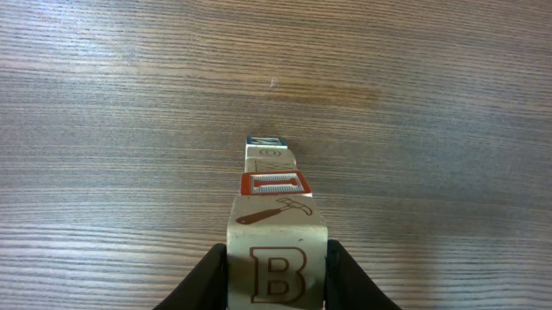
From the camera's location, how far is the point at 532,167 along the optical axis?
259mm

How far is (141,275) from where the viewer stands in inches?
9.98

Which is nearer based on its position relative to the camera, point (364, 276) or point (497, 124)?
point (364, 276)

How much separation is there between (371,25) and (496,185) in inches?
7.39

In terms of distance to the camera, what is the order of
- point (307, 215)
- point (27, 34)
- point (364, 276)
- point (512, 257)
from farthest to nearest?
point (512, 257) > point (27, 34) > point (307, 215) > point (364, 276)

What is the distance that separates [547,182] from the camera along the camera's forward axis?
26.5 cm

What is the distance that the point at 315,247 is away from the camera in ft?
0.29

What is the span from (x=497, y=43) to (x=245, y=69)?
20.2 cm

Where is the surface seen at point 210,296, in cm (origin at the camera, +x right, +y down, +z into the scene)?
(-1.7, 3.5, 7.1)

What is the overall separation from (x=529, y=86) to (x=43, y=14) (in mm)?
377

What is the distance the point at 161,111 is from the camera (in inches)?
8.61

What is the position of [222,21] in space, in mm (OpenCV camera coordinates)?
(-39, -96, 206)

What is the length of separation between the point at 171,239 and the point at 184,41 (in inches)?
6.40

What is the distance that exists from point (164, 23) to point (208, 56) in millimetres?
37

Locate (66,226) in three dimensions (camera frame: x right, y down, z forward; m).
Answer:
(-0.173, 0.059, 0.235)

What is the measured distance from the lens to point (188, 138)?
0.23m

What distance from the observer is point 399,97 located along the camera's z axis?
23.2 centimetres

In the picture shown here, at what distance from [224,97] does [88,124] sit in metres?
0.10

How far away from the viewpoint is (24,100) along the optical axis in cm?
20.8

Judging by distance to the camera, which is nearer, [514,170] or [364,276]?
[364,276]

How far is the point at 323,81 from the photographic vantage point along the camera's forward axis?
8.79 inches

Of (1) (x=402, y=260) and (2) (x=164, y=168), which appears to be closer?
(2) (x=164, y=168)

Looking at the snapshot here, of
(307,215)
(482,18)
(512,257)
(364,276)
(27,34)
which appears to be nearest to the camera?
(364,276)
